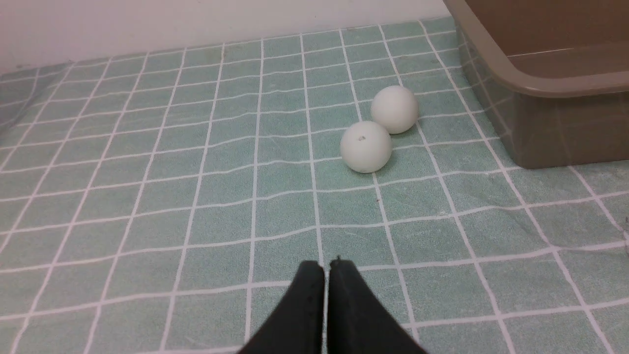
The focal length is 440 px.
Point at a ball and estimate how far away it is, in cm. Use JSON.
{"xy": [365, 140], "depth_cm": 32.3}
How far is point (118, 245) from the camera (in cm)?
31.9
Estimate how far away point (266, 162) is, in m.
0.37
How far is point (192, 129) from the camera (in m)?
0.42
